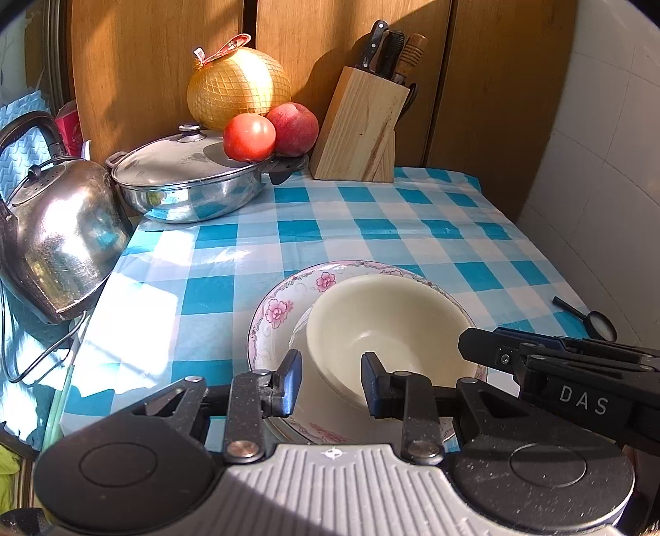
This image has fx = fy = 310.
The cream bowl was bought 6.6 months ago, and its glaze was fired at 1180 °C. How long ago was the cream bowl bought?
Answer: The cream bowl was bought 6.6 months ago.
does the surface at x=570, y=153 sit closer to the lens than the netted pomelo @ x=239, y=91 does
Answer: No.
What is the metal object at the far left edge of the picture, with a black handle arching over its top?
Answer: It is a shiny metal kettle.
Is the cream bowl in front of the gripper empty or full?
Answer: It is empty.
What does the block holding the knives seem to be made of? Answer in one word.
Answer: Wood
